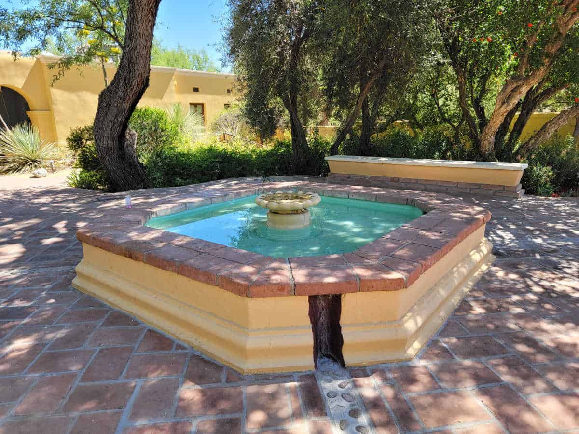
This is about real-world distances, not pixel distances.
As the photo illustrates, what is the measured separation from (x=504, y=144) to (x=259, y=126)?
18.7ft

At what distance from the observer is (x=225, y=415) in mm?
1964

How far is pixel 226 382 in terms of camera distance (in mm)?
2227

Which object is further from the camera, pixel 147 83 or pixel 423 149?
pixel 423 149

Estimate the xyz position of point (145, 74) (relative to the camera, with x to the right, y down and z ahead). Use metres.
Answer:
(-2.55, -2.54, 6.63)

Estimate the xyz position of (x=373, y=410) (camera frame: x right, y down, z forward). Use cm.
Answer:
(45, 103, 199)

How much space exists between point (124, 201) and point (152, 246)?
8.84 ft

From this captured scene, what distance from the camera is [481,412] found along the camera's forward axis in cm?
195

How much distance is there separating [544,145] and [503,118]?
3.08 metres

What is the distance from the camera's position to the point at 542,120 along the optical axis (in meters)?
11.9

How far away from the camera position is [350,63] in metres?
7.50

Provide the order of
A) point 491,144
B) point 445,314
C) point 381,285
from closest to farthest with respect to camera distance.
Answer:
point 381,285 → point 445,314 → point 491,144

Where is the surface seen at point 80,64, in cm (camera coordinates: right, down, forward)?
(-533, -389, 950)

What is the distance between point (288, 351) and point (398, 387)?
26.8 inches

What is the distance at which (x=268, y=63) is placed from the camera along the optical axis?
25.6 ft

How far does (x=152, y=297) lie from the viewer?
112 inches

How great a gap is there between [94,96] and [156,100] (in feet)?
7.71

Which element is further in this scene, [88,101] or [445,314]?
[88,101]

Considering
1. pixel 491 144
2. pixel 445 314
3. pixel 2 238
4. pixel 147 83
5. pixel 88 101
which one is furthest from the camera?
pixel 88 101

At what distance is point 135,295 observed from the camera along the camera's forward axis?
2936 millimetres

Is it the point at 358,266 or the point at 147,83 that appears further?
the point at 147,83

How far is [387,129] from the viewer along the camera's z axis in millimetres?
11148

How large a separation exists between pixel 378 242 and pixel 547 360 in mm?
1339
